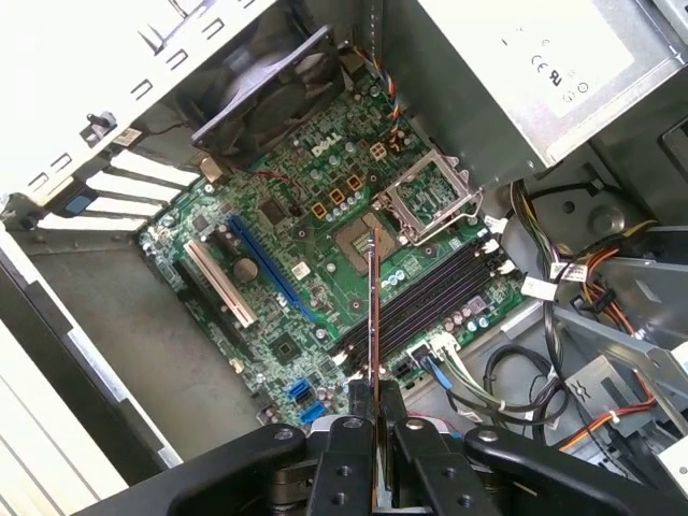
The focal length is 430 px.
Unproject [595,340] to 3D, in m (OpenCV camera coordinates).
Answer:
(0.177, 0.055, 0.299)

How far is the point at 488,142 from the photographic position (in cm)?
24.6

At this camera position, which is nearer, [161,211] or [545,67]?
[545,67]

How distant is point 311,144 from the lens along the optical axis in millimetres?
351

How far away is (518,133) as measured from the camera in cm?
20.4

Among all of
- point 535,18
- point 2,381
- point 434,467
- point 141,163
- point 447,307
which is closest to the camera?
point 434,467

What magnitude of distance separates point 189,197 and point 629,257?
0.34 m

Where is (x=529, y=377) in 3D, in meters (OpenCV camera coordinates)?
(0.159, 0.099, 0.363)

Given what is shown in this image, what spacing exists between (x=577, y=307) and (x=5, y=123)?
52.6 centimetres

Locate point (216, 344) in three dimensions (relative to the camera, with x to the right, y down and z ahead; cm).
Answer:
(-11.1, 7.1, 36.8)

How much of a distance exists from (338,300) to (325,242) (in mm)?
50

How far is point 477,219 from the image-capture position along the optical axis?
34.5 centimetres

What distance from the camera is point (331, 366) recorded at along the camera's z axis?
14.25 inches

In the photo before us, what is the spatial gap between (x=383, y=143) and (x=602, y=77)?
0.17 m

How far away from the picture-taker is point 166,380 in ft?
0.95

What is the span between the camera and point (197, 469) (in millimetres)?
93

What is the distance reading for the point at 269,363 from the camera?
36.6 centimetres

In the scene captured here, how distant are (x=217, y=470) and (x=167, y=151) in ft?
0.78

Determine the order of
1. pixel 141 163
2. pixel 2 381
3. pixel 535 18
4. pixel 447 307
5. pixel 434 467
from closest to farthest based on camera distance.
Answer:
pixel 434 467
pixel 535 18
pixel 141 163
pixel 447 307
pixel 2 381

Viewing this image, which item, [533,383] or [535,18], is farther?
[533,383]

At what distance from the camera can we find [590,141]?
0.34 metres

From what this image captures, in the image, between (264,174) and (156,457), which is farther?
(264,174)

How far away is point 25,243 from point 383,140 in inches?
10.14
